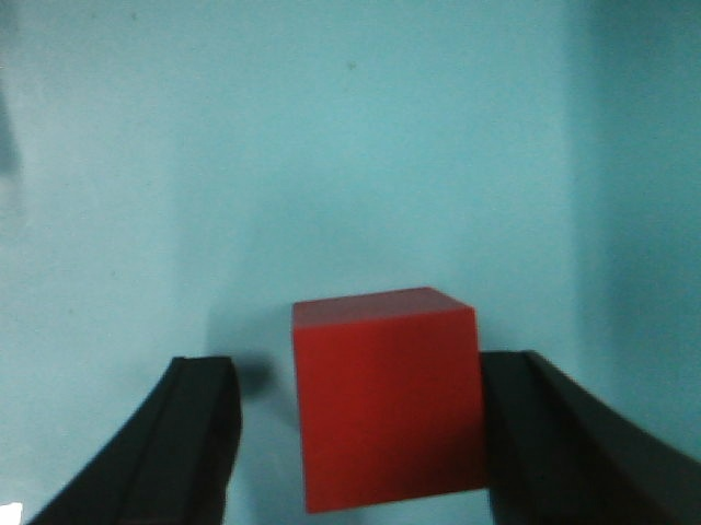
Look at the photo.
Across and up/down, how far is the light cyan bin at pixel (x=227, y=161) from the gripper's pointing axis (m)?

left: 0.031 meters and up: 0.042 meters

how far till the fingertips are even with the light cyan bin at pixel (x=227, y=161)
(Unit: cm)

about 3.3 centimeters

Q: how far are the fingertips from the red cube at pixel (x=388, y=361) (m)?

about 0.020 meters

